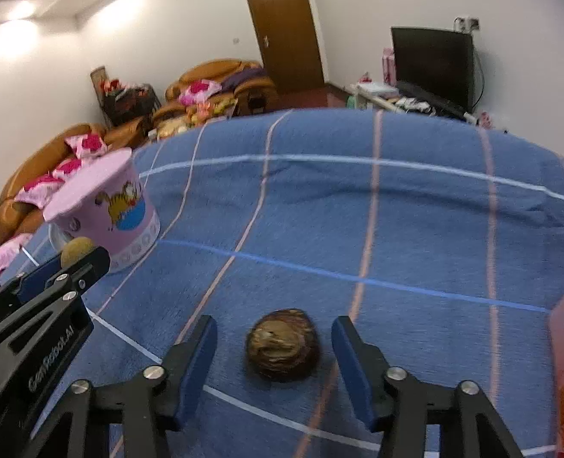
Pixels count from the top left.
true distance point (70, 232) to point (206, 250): 0.122 m.
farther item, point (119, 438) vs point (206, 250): Point (206, 250).
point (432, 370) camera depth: 0.104 m.
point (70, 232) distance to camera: 0.167 m.
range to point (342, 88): 3.258 m.
